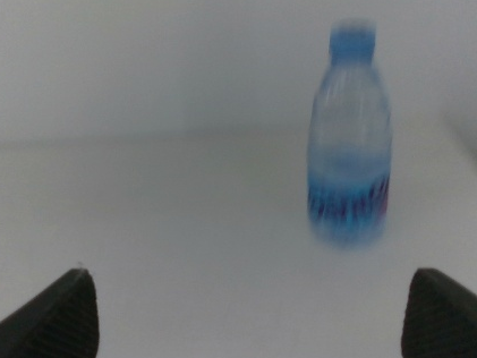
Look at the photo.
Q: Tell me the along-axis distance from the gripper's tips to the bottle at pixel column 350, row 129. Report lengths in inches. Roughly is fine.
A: About 10 in.
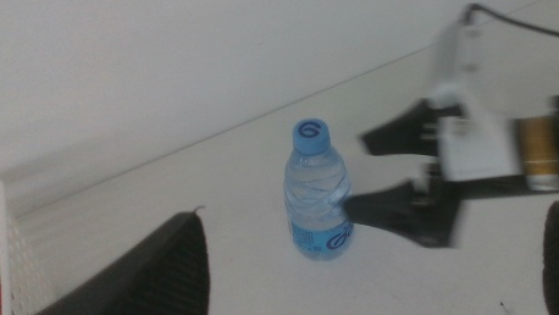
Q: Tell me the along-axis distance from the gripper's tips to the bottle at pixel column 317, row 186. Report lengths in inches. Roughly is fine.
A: About 13 in.
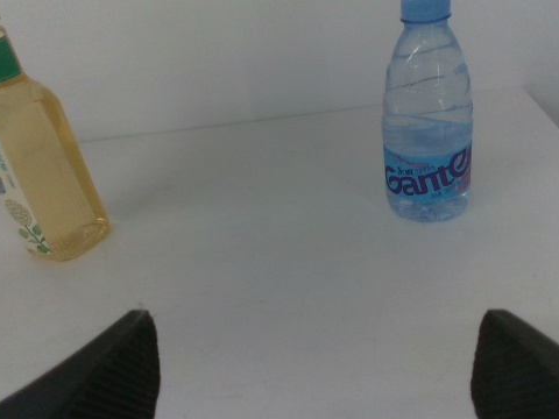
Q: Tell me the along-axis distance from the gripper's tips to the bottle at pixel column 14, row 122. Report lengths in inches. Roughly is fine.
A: About 11 in.
